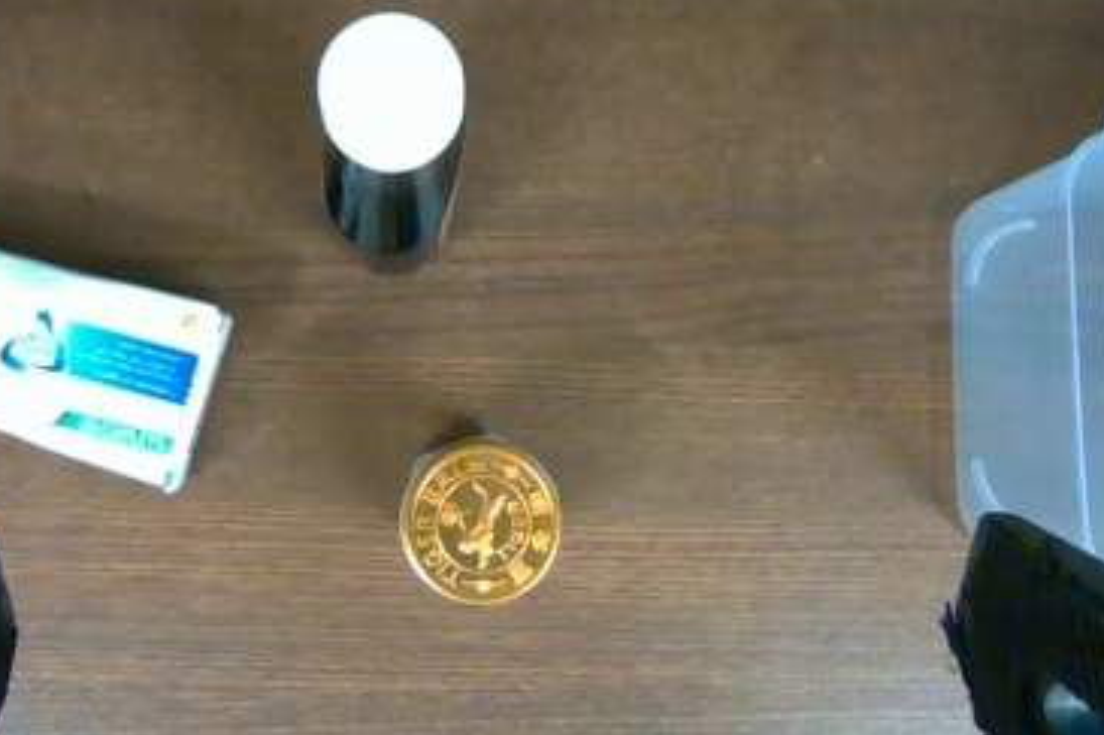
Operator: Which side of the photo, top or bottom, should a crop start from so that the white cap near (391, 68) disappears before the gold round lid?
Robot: Top
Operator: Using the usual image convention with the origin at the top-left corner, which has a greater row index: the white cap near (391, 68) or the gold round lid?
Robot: The gold round lid
